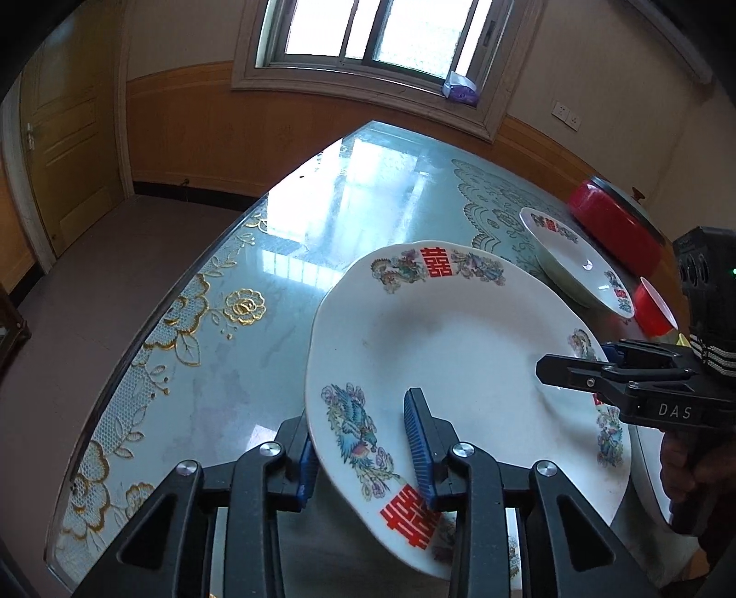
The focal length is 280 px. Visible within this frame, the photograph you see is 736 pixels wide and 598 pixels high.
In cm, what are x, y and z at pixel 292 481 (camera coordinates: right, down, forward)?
(-2.1, 4.6, 7.0)

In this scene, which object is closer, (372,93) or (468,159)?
(468,159)

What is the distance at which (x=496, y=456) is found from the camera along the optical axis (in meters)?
0.122

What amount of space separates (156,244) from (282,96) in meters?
1.075

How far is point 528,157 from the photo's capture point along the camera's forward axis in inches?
42.49

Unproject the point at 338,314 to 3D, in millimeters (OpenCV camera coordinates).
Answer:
(-12, -3, 123)

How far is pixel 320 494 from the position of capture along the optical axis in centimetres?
10.1

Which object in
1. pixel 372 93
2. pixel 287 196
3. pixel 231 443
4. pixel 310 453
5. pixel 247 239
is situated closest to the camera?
pixel 310 453

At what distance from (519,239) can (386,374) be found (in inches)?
11.69

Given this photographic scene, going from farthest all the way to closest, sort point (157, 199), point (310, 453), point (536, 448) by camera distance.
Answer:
point (157, 199), point (536, 448), point (310, 453)

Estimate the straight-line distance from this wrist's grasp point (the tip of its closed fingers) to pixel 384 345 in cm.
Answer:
2.5

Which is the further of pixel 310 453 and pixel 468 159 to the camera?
pixel 468 159

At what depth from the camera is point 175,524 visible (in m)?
0.043

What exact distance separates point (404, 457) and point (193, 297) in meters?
0.143

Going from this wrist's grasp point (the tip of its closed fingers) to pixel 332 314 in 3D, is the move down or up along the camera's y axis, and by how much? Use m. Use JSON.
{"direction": "up", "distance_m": 0.037}

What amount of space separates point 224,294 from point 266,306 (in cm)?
2.8

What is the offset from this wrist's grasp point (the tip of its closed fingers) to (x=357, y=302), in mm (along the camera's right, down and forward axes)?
(-4, -43, 2)

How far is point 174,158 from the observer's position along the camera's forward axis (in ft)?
4.414

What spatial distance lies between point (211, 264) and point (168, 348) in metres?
0.069

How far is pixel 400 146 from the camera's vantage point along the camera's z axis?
472 millimetres

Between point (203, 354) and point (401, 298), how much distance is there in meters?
0.110

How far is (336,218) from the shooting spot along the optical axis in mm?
235

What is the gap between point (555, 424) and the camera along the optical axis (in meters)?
0.139

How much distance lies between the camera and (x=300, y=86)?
40.30 inches

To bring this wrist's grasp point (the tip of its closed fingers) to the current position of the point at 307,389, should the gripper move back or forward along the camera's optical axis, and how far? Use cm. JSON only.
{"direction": "back", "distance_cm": 3.7}

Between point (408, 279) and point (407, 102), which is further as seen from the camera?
point (407, 102)

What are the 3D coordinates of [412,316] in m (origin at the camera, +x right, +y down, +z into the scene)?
(0.026, -0.003, 0.154)
